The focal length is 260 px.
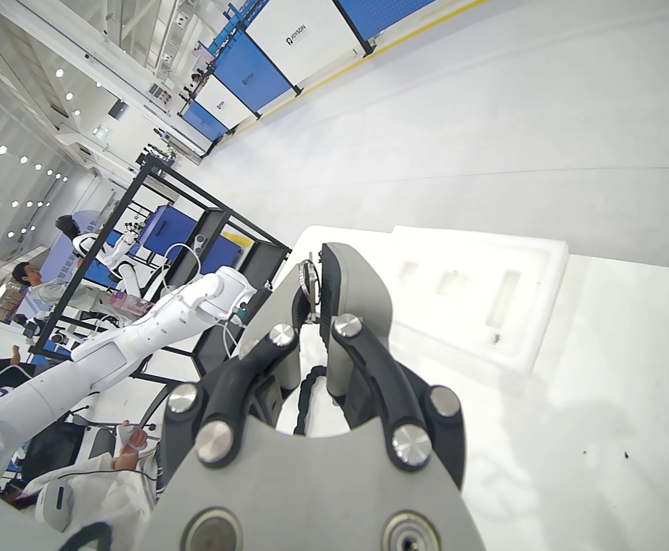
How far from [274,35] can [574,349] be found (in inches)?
182.46

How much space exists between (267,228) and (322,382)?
228.3cm

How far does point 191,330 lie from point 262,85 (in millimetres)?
5083

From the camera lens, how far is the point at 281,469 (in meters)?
0.056

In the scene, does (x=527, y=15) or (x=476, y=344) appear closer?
(x=476, y=344)

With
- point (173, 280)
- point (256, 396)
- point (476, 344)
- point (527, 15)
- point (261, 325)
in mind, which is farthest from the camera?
point (527, 15)

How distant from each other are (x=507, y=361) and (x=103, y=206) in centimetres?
739.0

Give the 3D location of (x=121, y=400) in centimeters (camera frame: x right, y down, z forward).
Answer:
(-251.1, 148.1, 287.0)

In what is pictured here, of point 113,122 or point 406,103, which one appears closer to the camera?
point 406,103

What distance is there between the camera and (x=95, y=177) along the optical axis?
17.614 feet

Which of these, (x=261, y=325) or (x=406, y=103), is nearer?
(x=261, y=325)

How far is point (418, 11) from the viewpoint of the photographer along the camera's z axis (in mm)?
2617

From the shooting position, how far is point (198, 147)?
5.818 m

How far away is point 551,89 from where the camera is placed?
1.243 m

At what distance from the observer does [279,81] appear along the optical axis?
399.8 centimetres

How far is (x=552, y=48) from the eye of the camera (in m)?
1.342

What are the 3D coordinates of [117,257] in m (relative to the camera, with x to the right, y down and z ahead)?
(-2.520, -0.195, 2.813)

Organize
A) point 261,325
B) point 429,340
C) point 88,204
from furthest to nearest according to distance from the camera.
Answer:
point 88,204, point 429,340, point 261,325

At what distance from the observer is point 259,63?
12.440 feet

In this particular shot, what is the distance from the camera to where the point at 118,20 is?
3628 millimetres

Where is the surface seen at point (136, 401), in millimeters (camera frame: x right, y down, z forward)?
(-2092, 1333, 2599)

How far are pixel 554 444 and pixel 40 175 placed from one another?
27.353 feet

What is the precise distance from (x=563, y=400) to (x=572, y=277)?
179 mm
